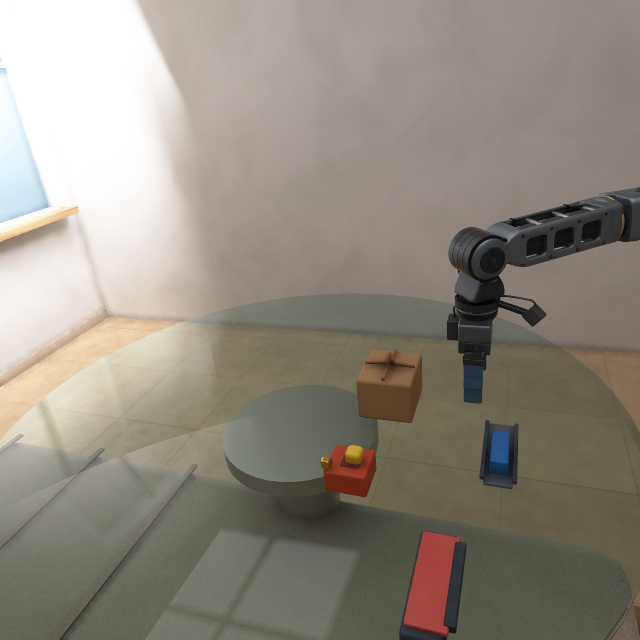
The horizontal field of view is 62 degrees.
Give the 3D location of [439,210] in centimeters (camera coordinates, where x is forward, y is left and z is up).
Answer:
(269.7, -61.0, 55.9)

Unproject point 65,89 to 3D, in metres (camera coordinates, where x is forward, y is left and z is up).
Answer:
(3.112, 1.499, 1.358)

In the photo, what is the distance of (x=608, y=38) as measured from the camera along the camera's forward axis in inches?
85.23

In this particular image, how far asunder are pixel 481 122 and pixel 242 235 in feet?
4.776

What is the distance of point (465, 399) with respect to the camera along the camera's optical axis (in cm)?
85.7

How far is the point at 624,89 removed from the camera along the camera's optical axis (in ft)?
7.289

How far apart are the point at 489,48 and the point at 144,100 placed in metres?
1.853

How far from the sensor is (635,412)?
7.406ft

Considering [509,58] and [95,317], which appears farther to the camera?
[95,317]

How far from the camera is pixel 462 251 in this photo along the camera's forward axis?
2.573 ft

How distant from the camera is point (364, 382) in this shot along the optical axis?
3.688 feet

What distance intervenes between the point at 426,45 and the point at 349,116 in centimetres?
47.4

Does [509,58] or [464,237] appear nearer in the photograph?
[464,237]

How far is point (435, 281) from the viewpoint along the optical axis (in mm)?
2871

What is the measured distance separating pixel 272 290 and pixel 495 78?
1.658 meters

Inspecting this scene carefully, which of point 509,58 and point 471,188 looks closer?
point 509,58

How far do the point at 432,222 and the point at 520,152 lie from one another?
1.722ft

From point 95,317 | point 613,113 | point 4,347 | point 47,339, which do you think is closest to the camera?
point 613,113

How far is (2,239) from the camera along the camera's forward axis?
9.387 ft

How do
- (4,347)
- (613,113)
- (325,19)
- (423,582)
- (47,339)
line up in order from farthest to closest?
1. (47,339)
2. (4,347)
3. (325,19)
4. (613,113)
5. (423,582)

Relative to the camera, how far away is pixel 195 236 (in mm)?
3261

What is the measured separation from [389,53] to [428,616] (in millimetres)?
2406

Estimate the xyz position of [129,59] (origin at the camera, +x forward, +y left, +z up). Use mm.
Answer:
(2897, 1045, 1429)
